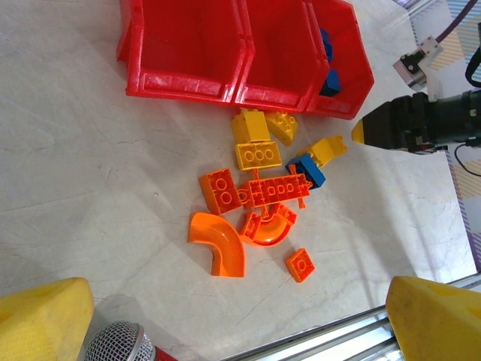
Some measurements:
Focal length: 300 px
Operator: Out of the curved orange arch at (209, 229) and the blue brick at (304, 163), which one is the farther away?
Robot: The blue brick.
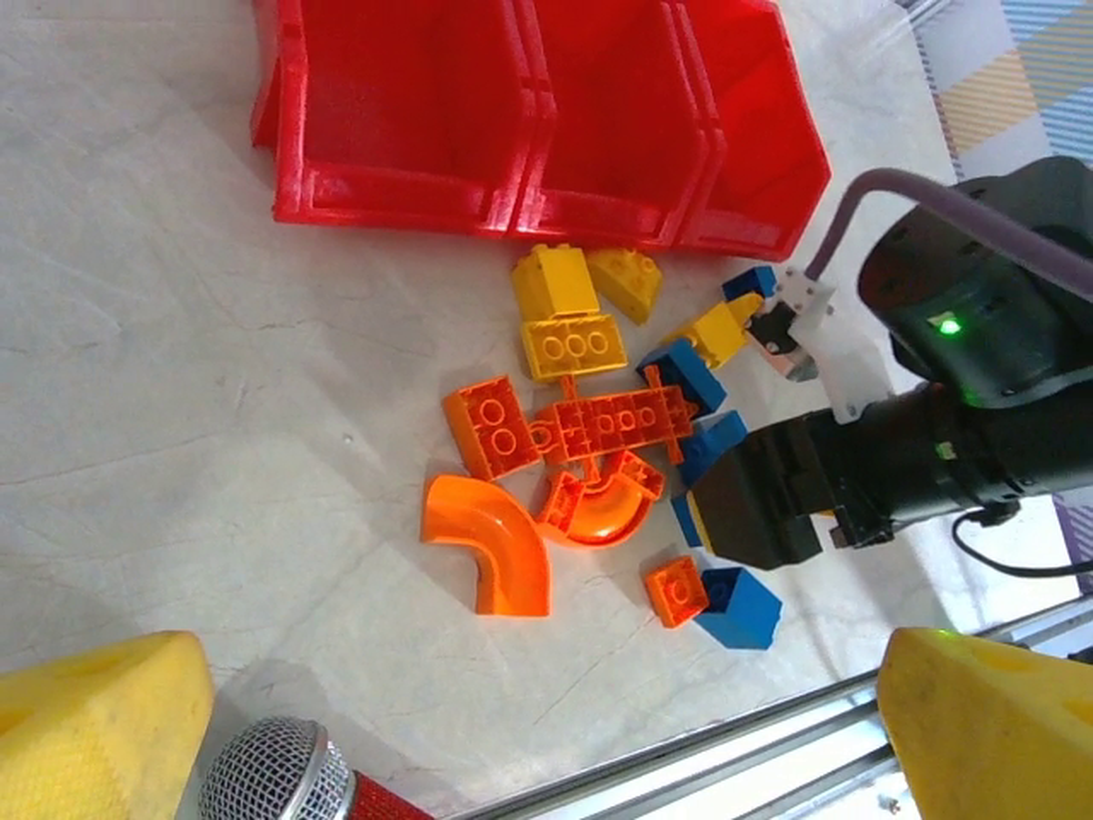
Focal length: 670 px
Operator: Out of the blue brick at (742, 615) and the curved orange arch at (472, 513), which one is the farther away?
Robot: The blue brick.
